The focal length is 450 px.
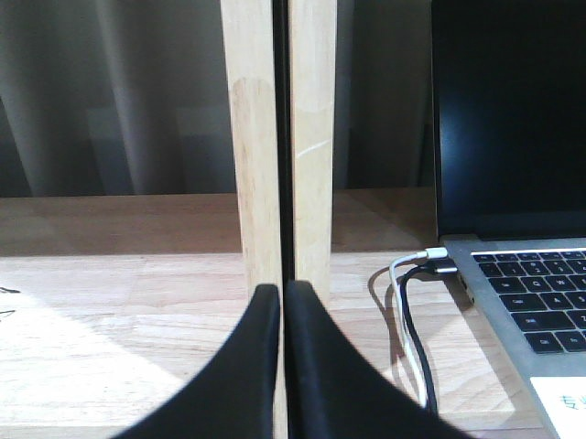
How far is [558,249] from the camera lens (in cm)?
38.9

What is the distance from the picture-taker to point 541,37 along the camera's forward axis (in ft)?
1.322

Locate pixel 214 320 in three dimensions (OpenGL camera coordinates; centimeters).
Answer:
(-5.0, -9.0, -34.5)

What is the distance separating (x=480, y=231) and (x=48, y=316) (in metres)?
0.368

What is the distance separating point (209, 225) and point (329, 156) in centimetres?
30.0

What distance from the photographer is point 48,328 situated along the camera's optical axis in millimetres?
343

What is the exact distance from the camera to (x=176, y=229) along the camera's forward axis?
1.543 feet

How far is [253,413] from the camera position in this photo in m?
0.064

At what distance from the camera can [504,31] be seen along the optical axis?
40.2 centimetres

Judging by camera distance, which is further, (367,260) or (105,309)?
(367,260)

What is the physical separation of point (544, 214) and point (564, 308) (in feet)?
0.370

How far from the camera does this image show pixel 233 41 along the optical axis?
161 mm

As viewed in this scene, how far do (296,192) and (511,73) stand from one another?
1.013 feet

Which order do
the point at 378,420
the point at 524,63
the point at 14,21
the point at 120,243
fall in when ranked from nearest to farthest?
the point at 378,420 → the point at 524,63 → the point at 120,243 → the point at 14,21

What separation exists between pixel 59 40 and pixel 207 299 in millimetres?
376

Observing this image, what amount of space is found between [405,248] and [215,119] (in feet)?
0.983

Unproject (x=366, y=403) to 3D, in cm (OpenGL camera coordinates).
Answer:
(1.2, -2.9, -6.7)

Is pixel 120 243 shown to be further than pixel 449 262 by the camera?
Yes

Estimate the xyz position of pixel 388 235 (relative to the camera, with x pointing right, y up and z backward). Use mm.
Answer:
(104, -33, -443)

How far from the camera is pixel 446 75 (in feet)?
1.328

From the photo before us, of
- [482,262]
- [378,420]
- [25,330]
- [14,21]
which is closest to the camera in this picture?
[378,420]

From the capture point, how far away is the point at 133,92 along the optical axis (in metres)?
0.566

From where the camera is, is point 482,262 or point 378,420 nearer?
point 378,420
